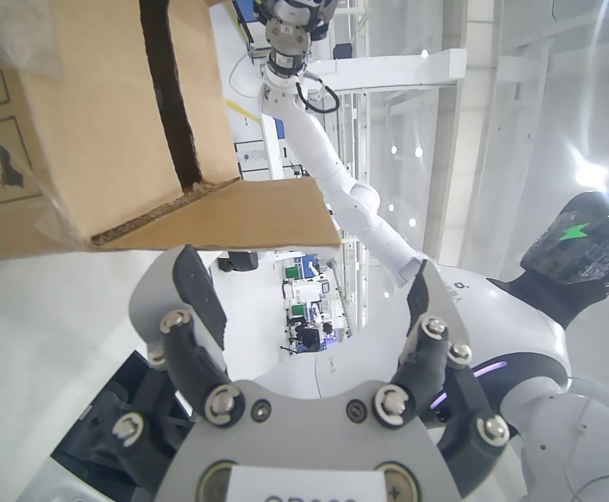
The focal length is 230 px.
The segment joining point (171, 270) and the box wall seen at (110, 118) has a length of 11 centimetres.
The distance from the camera to point (128, 207) is 13 centimetres.
Point (309, 265) sits 642 centimetres from the camera.
In camera coordinates, the box wall seen at (110, 118) has a depth of 12 centimetres.
